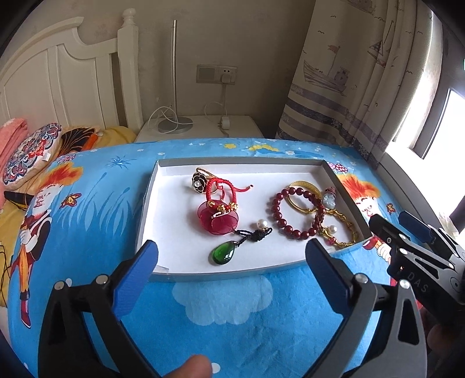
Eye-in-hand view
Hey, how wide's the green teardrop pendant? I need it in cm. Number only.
2.7
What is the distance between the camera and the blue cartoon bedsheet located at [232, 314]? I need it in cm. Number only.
14.6
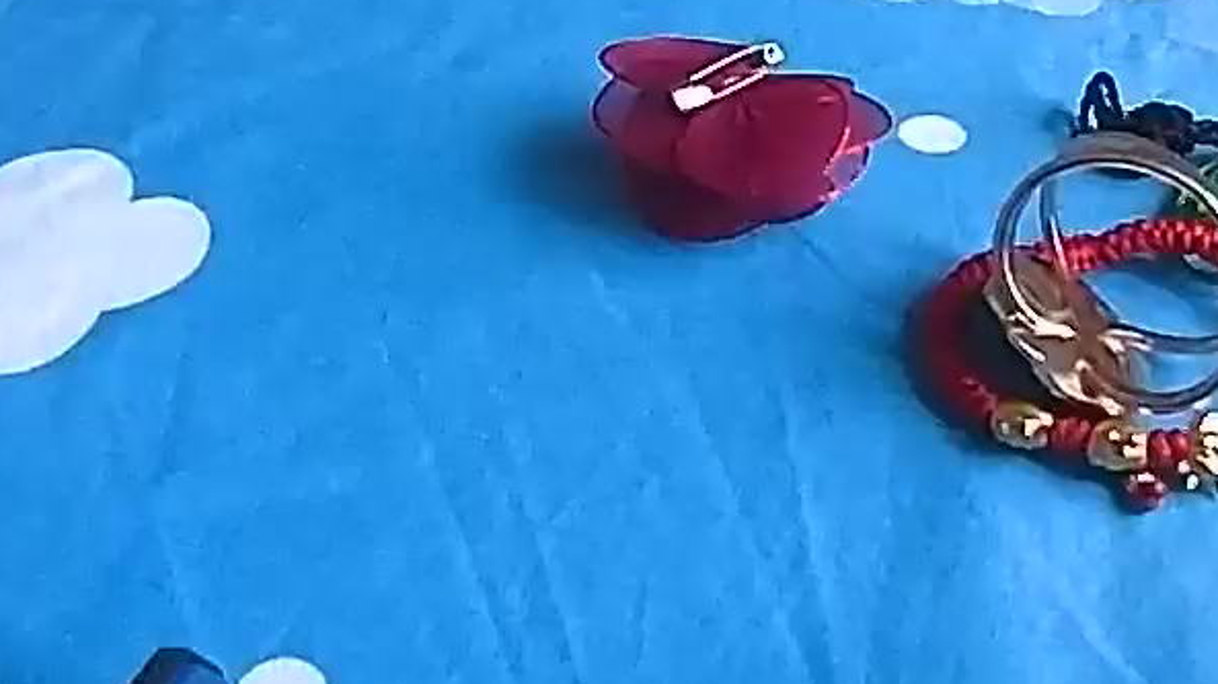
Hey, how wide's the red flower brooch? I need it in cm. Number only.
4.4
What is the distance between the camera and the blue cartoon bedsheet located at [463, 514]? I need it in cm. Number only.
16.6
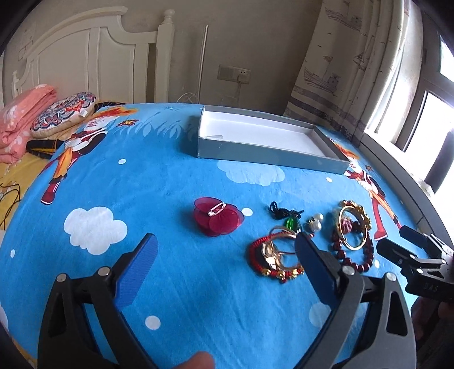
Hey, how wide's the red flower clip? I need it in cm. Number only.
4.6
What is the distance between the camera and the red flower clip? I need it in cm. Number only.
15.8
